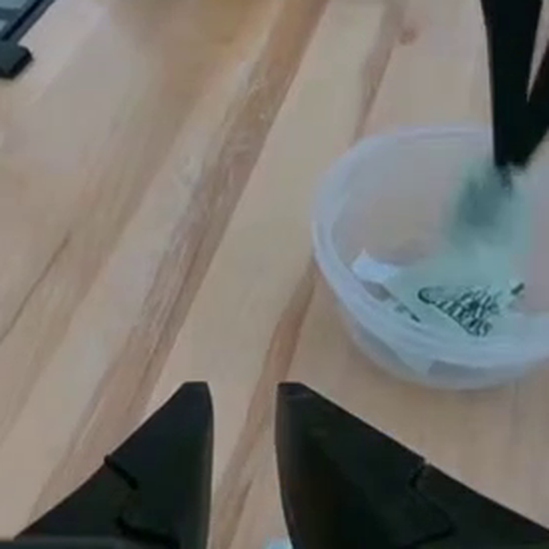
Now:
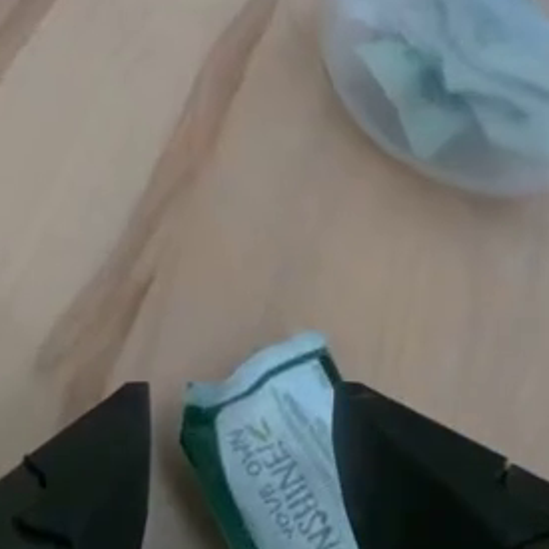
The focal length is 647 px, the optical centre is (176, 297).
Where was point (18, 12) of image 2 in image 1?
[165, 335]
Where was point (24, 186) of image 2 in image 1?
hidden
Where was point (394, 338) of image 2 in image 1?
hidden
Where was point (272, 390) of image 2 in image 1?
hidden
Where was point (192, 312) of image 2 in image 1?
[273, 498]
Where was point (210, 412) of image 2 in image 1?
out of view
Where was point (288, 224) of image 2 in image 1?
hidden
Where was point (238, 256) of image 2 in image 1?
hidden
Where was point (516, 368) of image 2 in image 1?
hidden
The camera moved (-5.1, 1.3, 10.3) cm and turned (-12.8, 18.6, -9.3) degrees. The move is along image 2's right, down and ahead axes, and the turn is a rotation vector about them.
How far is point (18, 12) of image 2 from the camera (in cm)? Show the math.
In image 1: (165, 335)
Lens distortion: small
Corrected for the turn = (165, 335) rotated by (12.8, -18.6, 9.3) degrees = (-50, 166)
Shift in y = 166 - 12 = 154 px
Pixels from centre = 166 - 297 = -131 px
Depth = (focal length * move down - pixels from centre * move ahead) / shift = (647 * 1.3 - (-131) * 10.3) / 154 = (841.1 - (-1349.3)) / 154 = 2190.4 / 154 = 14.2 cm
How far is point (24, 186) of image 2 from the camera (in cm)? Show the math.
In image 1: hidden, so can't triangulate
Depth: about 12.7 cm
